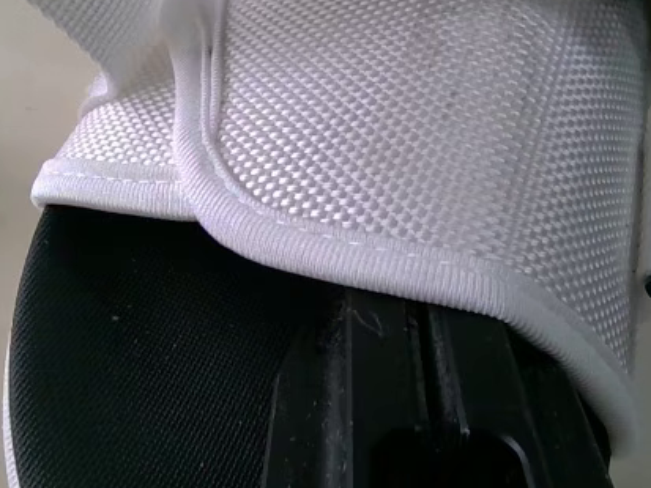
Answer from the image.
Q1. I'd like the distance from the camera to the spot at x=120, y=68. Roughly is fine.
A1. Maybe 10 cm.

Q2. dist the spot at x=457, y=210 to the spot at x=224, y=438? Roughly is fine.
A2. Straight line: 5 cm.

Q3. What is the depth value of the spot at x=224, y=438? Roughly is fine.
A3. Its depth is about 9 cm.

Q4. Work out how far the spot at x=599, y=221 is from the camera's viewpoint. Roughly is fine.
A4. It's about 8 cm away.

